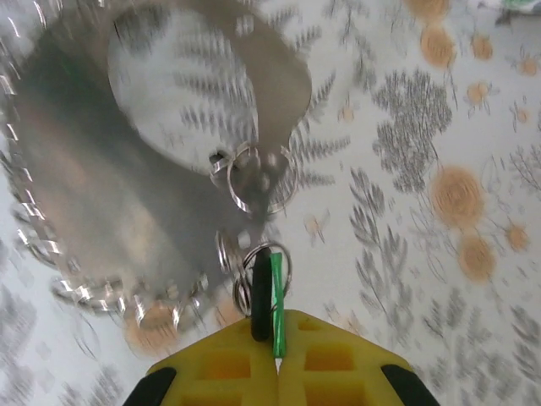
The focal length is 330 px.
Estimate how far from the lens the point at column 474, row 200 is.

It's about 22.0 cm away.

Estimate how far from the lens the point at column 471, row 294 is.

It's about 21.0 cm away.

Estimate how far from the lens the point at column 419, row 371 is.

It's about 19.4 cm away.

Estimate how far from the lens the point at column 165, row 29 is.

It's about 18.5 cm away.

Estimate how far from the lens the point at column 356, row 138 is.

It's about 20.5 cm away.

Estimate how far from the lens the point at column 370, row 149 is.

It's about 20.6 cm away.

